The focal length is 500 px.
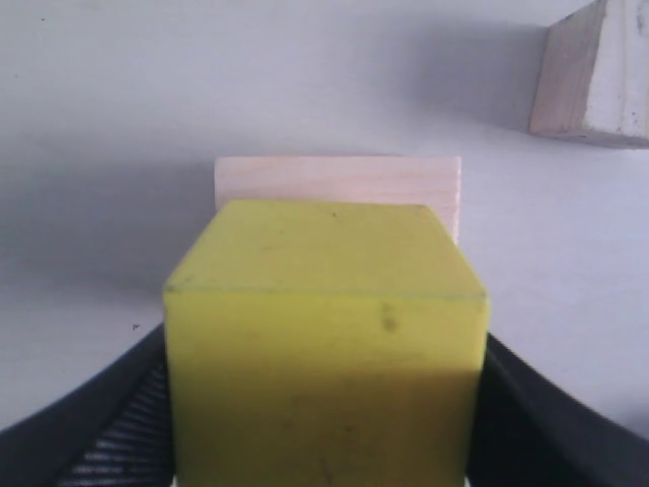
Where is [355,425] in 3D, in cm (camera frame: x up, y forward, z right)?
(-3.6, 8.9, 0.6)

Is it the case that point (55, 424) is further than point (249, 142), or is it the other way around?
point (249, 142)

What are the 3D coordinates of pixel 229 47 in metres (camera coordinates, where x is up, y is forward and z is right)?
(0.081, 0.233, -0.043)

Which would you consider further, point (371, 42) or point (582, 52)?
point (371, 42)

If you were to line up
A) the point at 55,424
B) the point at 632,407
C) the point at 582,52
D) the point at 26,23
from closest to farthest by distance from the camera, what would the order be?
1. the point at 55,424
2. the point at 582,52
3. the point at 26,23
4. the point at 632,407

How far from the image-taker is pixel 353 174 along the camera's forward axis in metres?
0.16

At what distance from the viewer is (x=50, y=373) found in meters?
0.25

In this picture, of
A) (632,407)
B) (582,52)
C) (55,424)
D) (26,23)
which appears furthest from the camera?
(632,407)

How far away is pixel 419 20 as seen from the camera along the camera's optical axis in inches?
9.22

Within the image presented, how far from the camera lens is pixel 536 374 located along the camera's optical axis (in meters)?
0.09

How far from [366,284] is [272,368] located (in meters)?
0.02

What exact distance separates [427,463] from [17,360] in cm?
23.3

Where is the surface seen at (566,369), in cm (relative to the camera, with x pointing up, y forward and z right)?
(-7.6, 25.7, 12.4)

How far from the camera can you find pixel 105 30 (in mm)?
231

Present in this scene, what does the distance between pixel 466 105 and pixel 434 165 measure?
93mm

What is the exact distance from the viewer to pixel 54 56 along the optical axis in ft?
0.76

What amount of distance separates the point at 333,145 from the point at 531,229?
0.11 m

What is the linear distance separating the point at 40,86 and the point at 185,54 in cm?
6.9

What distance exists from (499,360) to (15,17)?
250 millimetres

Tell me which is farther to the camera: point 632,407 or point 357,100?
point 632,407

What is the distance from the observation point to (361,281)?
0.09 meters

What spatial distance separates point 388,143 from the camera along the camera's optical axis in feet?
0.79

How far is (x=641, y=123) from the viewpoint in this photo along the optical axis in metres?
0.19
